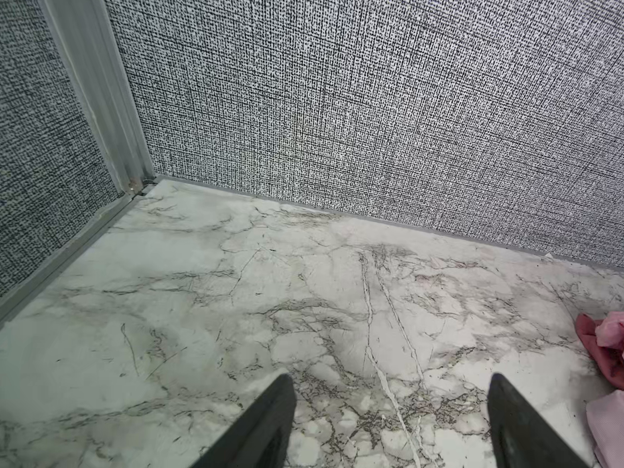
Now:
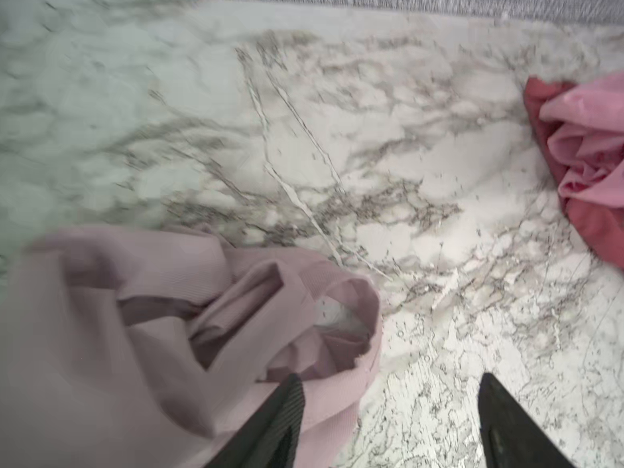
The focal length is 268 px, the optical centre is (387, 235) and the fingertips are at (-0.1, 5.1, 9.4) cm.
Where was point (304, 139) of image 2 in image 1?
[397, 331]
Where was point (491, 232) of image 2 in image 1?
out of view
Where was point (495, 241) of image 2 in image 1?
out of view
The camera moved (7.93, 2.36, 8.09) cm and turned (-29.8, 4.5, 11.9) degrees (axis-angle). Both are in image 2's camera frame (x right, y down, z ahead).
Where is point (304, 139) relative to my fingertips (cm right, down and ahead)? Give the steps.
In image 1: (397, 331)
Lens distortion: small
Without the rotation = (397, 331) rotated by (29.8, -4.5, -11.9) degrees = (380, 186)
Shift in x = 380 - 304 = 76 px
Pixels from centre = 380 - 387 = -7 px
Depth = (focal length * move right - pixels from centre * move ahead) / shift = (268 * 7.93 - (-7) * 8.09) / 76 = (2125.24 - (-56.63)) / 76 = 2181.87 / 76 = 28.7 cm
Right of the camera ~ -9.1 cm
Down from the camera ~ -9.8 cm
From the fingertips = (right, down, depth) - fingertips = (-9.1, -9.8, 28.7) - (-0.1, 5.1, 9.4) = (-9.0, -14.9, 19.3) cm
Is that point where the fingertips would close? no
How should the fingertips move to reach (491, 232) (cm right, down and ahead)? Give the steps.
In image 1: out of view, so can't triangulate
Estimated depth ~ 30.0 cm
Right of the camera = (x - centre x) * depth / focal length = (491 - 387) * 30.0 / 268 = 11.6 cm
Down from the camera = (y - centre y) * depth / focal length = (232 - 235) * 30.0 / 268 = -0.3 cm
From the fingertips = (right, down, depth) - fingertips = (11.6, -0.3, 30.0) - (-0.1, 5.1, 9.4) = (11.7, -5.4, 20.6) cm
Is that point where the fingertips would close? no
